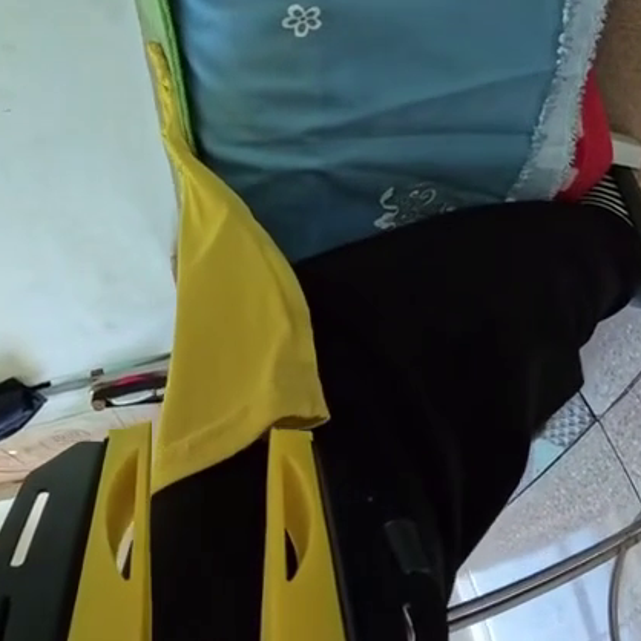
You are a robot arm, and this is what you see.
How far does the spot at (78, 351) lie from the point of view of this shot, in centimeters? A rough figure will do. Roughly 207 centimeters
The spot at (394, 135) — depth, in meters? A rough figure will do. Roughly 0.42 meters
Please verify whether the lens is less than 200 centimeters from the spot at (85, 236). Yes
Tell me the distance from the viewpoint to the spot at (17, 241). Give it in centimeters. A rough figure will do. Roughly 154 centimeters
